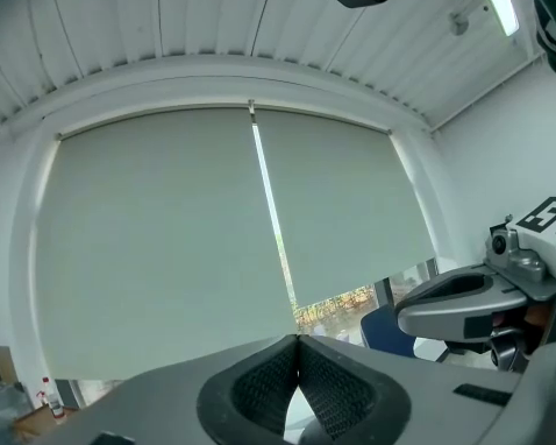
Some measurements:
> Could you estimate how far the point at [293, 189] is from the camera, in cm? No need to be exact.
140cm
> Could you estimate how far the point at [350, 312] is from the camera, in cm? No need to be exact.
132cm
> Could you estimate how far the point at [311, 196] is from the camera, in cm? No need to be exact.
143cm
